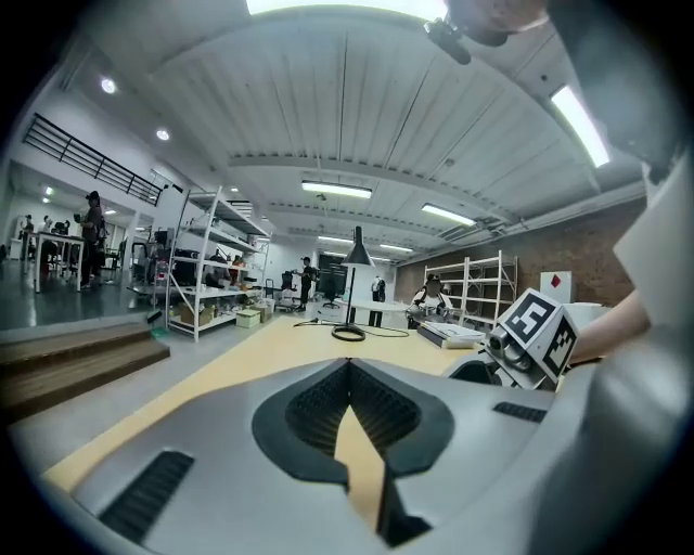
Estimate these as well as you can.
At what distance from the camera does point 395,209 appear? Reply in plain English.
From the viewpoint of this photo, point 395,209 is 384.9 centimetres away.
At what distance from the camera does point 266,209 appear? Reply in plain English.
From the viewpoint of this photo, point 266,209 is 414.8 centimetres away.
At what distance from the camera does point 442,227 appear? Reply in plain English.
From the viewpoint of this photo, point 442,227 is 422.3 centimetres away.
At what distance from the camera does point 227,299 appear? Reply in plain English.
From the viewpoint of this photo, point 227,299 is 294.6 centimetres away.
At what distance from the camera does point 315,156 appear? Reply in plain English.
From the viewpoint of this photo, point 315,156 is 230.2 centimetres away.
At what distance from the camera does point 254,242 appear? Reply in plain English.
From the viewpoint of this photo, point 254,242 is 325.8 centimetres away.
